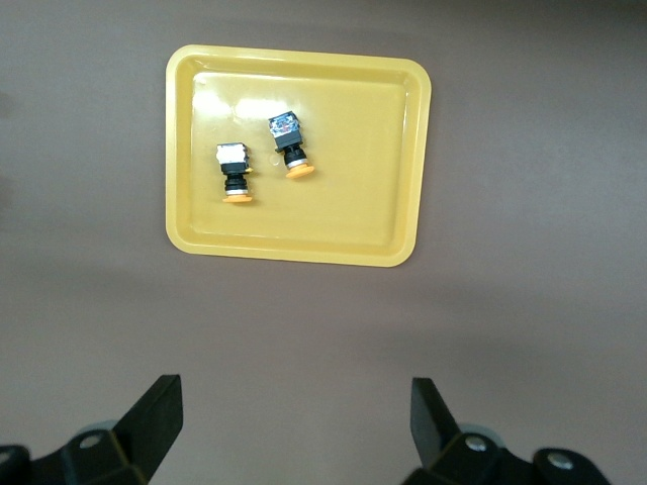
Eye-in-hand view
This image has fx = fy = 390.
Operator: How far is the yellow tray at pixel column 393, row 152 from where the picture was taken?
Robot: 52.8 cm
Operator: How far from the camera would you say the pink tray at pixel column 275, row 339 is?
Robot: no pink tray in view
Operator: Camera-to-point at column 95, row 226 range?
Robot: 54.8 cm
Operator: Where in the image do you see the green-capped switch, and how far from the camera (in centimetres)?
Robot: no green-capped switch in this image
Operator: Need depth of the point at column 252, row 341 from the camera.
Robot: 57.1 cm
